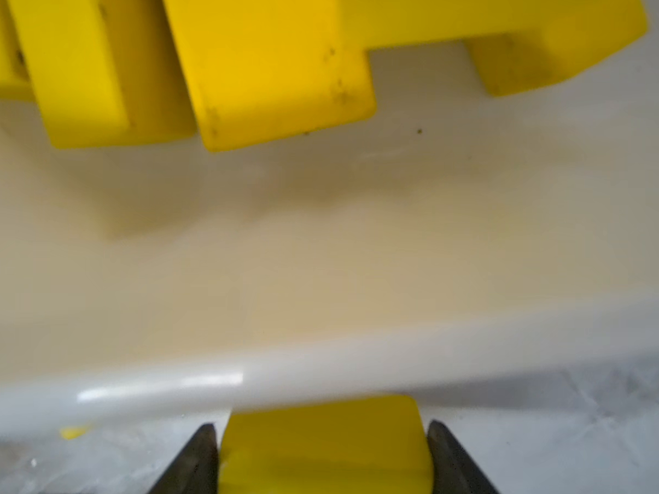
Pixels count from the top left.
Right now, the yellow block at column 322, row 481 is 14 millimeters from the gripper tips.
